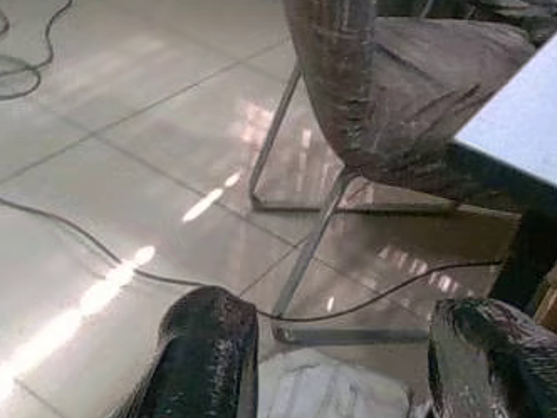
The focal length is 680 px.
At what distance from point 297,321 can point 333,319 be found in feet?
0.200

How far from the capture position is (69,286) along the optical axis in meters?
1.133

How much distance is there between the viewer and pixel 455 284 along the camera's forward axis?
4.032 ft

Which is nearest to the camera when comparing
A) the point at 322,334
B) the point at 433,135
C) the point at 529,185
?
the point at 529,185

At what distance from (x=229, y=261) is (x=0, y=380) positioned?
426 mm

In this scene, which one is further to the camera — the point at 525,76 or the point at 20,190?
the point at 20,190

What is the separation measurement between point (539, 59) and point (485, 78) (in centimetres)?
56.1

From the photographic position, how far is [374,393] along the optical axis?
3.264 feet

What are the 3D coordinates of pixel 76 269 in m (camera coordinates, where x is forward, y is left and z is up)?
(1.165, 0.346, -0.105)

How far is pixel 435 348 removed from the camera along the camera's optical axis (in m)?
0.104

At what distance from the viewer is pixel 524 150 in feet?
1.164

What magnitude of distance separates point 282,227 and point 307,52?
52.2 centimetres

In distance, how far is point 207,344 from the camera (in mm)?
77

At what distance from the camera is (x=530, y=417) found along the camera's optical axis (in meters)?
0.065

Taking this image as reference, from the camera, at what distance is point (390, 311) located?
1.164m

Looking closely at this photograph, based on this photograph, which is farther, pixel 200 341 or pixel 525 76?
pixel 525 76

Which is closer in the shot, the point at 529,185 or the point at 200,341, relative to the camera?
the point at 200,341

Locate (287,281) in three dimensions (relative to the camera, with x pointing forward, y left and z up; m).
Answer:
(1.083, -0.016, -0.118)

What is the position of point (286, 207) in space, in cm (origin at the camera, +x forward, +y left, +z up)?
(133.8, -1.6, 0.1)

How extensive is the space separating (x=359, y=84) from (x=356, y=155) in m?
0.091

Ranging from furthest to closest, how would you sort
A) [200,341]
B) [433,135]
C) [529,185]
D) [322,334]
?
[322,334], [433,135], [529,185], [200,341]

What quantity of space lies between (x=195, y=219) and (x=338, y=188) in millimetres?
450

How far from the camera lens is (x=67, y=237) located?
1.223m
